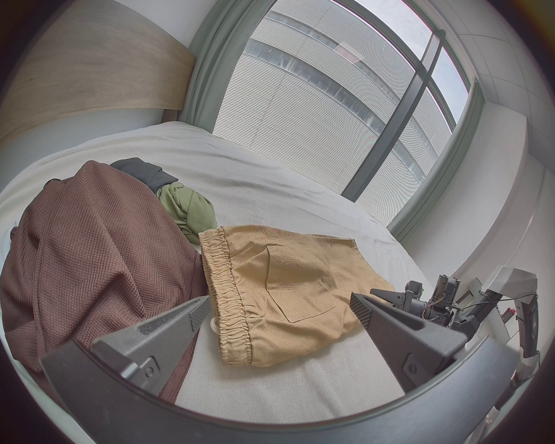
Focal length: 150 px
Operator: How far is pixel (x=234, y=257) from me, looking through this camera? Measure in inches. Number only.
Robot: 7.2
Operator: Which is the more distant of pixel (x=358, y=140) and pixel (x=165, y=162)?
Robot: pixel (x=358, y=140)
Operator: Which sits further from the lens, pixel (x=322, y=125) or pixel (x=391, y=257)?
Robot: pixel (x=322, y=125)
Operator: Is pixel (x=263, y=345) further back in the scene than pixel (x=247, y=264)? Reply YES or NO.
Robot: NO
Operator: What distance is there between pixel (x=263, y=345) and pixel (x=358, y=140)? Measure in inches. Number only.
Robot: 58.8
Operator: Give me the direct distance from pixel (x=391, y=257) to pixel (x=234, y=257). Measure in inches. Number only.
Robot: 30.9
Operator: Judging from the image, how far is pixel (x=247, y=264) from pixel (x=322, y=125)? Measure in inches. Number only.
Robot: 48.6
